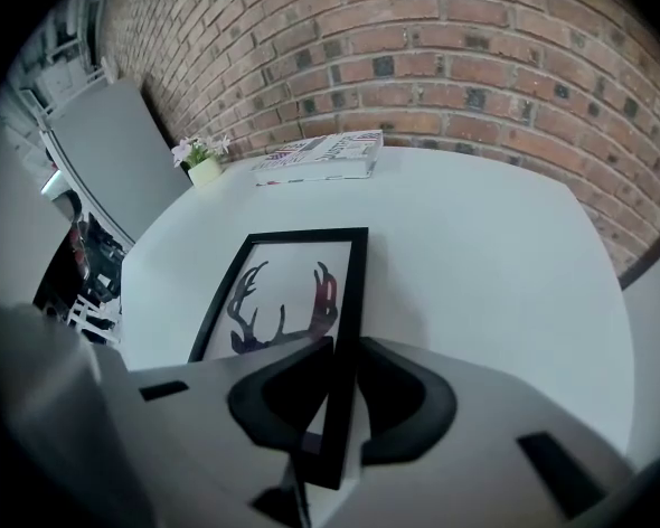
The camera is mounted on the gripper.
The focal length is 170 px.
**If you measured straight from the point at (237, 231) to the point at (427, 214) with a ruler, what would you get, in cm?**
28.9 cm.

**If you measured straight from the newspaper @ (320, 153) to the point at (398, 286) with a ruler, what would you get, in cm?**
27.5 cm.

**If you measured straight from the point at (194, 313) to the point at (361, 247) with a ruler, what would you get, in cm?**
22.5 cm.

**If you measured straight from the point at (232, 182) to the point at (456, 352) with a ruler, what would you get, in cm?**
58.7 cm.

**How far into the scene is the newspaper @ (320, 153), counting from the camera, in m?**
0.278 m.

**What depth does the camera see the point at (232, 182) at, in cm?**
42.7 cm.

